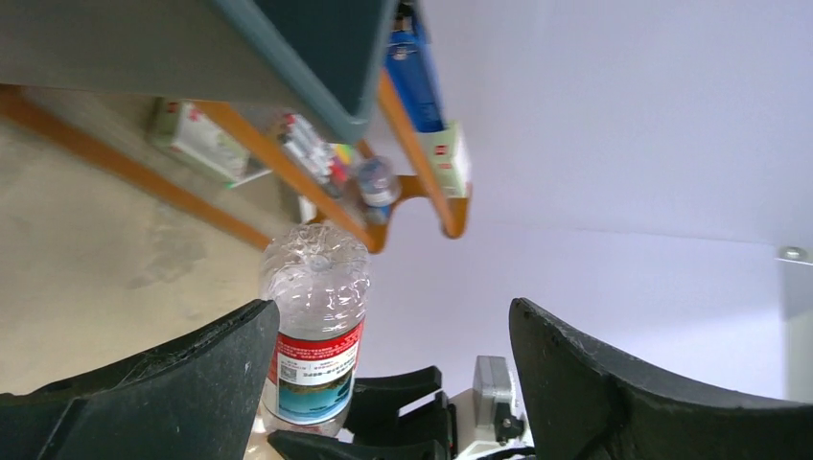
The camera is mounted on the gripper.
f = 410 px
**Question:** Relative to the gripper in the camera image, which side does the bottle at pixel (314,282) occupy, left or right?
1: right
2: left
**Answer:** 2

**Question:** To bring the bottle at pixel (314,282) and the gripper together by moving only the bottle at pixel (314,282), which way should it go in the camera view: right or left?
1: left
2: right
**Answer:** 2

